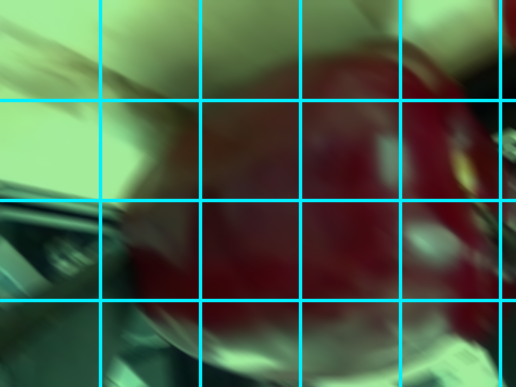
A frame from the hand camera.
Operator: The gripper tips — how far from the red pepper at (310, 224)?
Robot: 3.8 cm
